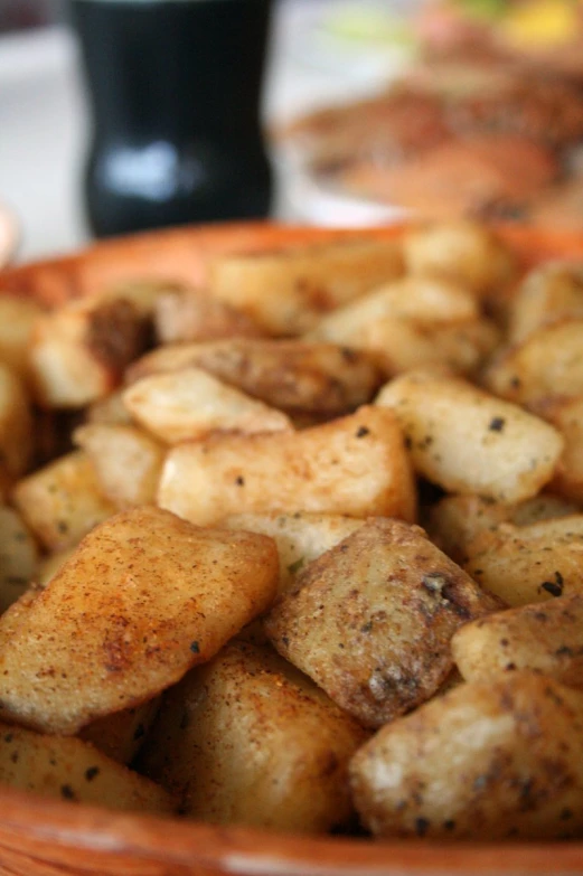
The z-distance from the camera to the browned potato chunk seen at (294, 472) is 0.269 metres.
